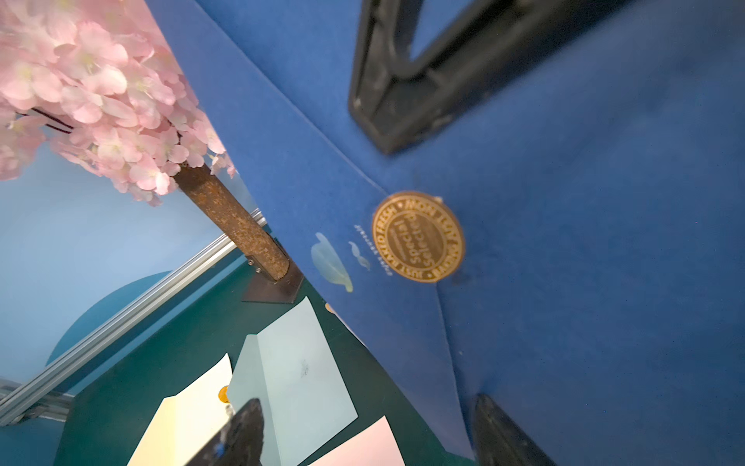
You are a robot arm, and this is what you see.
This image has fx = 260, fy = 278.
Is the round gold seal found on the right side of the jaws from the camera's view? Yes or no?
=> Yes.
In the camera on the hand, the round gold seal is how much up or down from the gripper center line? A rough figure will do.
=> 6 cm up.
